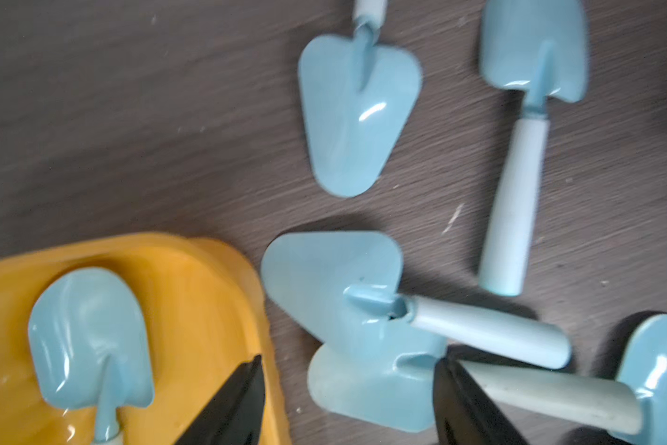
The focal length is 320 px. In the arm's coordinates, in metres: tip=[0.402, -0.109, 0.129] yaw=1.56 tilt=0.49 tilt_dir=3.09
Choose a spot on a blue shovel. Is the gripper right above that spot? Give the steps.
Blue shovel: pixel (85, 327)
Where the gripper would land: (339, 299)
Error right in the image ≈ -0.141 m
Error up in the image ≈ -0.013 m
Image right, in the arm's axes = (cos(yaw), sin(yaw)) = (cos(1.56), sin(1.56)) = (0.011, 1.000)
Image up, in the arm's axes = (-sin(yaw), cos(yaw)) = (-1.000, 0.011)
Move = error right * image right + error up * image up = -0.141 * (0.011, 1.000) + (-0.013) * (-1.000, 0.011) = (0.011, -0.141) m
New position = tip + move = (0.402, -0.109) + (0.011, -0.141) = (0.413, -0.250) m
Length of the move = sqrt(0.011^2 + (-0.141)^2) = 0.141 m
Lined up (within 0.02 m)? 0.141 >= 0.02, so no
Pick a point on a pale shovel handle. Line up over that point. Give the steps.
Pale shovel handle: pixel (596, 402)
Where the gripper would land: (339, 299)
Error right in the image ≈ 0.148 m
Error up in the image ≈ -0.057 m
Image right, in the arm's axes = (cos(yaw), sin(yaw)) = (cos(1.56), sin(1.56)) = (0.011, 1.000)
Image up, in the arm's axes = (-sin(yaw), cos(yaw)) = (-1.000, 0.011)
Move = error right * image right + error up * image up = 0.148 * (0.011, 1.000) + (-0.057) * (-1.000, 0.011) = (0.059, 0.147) m
New position = tip + move = (0.402, -0.109) + (0.059, 0.147) = (0.461, 0.038) m
Length of the move = sqrt(0.059^2 + 0.147^2) = 0.158 m
Lined up before the move (within 0.02 m)? 0.158 >= 0.02, so no
